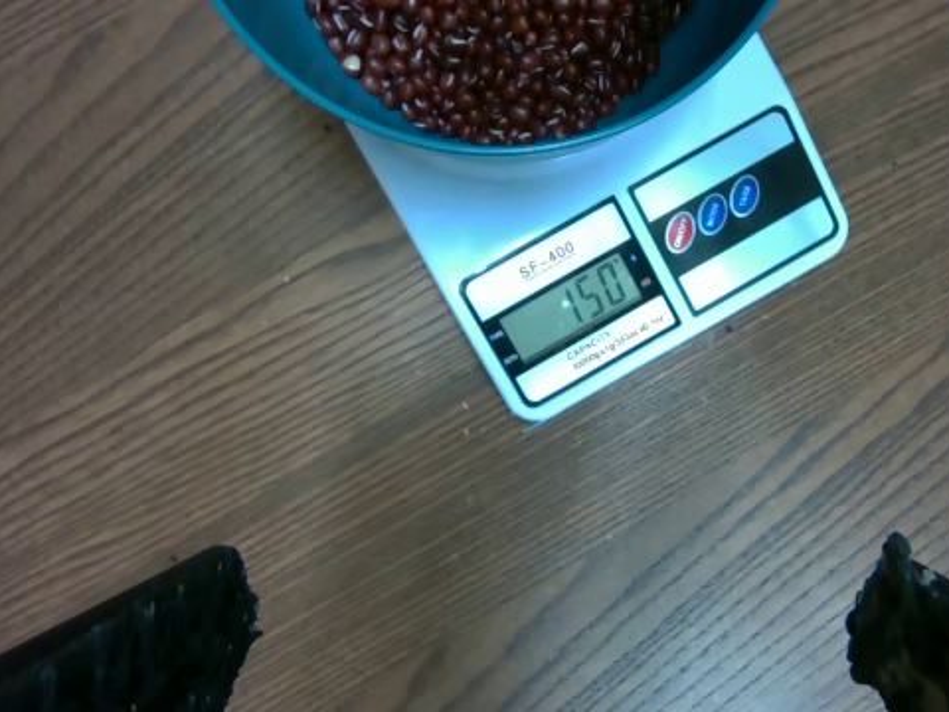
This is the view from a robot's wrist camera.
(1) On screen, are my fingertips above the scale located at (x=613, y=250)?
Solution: no
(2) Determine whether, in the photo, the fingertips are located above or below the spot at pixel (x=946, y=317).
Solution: below
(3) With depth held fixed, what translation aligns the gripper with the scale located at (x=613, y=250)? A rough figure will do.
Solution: right by 18 mm / up by 2 mm
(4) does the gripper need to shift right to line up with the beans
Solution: no
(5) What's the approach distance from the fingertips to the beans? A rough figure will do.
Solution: 153 mm
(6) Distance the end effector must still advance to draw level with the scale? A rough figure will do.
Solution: 165 mm
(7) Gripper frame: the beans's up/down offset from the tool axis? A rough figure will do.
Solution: up by 71 mm
